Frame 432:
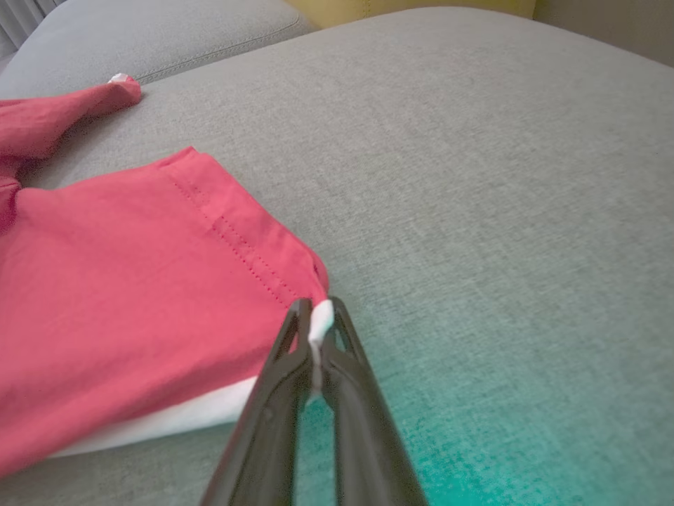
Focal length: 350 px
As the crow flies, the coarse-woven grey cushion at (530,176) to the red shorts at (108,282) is 7 inches.
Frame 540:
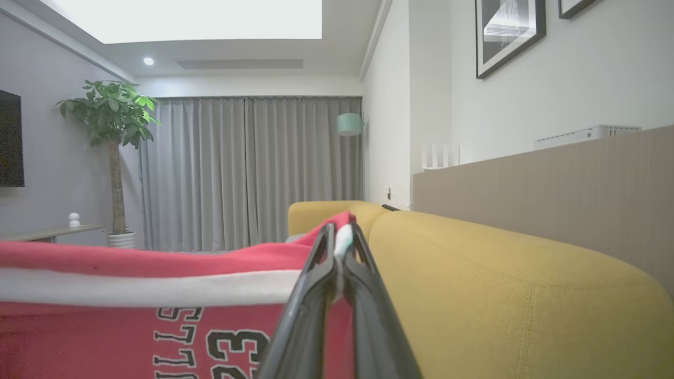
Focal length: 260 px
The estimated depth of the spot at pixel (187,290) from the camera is 4 inches.
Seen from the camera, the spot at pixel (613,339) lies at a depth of 13 inches.
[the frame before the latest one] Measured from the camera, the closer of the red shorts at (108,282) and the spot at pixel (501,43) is the red shorts at (108,282).
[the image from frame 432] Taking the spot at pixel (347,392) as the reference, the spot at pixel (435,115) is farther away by 5 inches.
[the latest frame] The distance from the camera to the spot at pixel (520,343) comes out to 14 inches.
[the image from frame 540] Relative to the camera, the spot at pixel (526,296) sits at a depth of 15 inches.
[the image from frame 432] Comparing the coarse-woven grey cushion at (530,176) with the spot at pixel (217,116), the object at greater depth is the spot at pixel (217,116).
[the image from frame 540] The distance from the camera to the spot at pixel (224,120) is 134 inches.
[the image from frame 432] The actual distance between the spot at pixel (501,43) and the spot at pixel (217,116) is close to 8 inches.
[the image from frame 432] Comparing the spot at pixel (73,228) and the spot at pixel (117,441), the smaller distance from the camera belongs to the spot at pixel (117,441).
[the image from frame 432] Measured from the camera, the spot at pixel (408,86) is 9 inches away.
